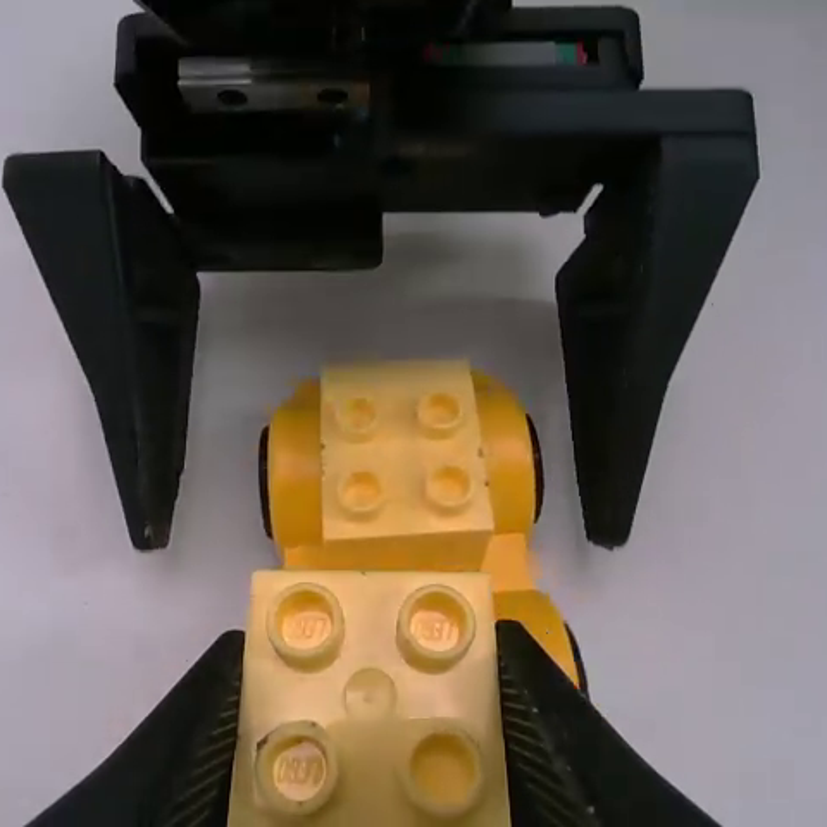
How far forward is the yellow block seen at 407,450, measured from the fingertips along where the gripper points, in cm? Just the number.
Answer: 4.5
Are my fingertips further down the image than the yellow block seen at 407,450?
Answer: Yes
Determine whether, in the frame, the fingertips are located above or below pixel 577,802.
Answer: Above
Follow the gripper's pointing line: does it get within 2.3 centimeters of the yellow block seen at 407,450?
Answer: Yes
